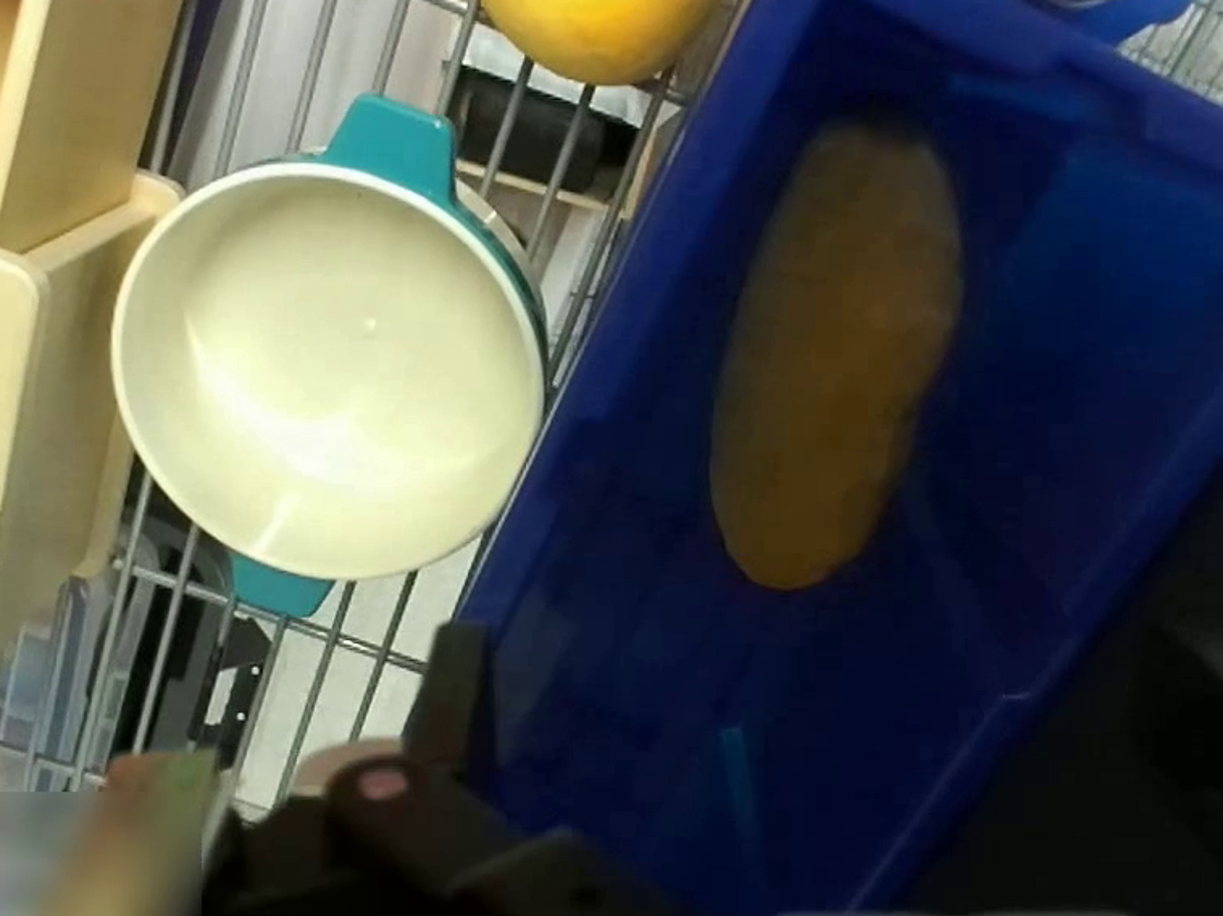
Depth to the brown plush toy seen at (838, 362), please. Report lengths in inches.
12.9 in.

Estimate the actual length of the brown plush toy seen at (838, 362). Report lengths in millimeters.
132 mm.

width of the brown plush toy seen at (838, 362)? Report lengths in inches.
2.3 in.

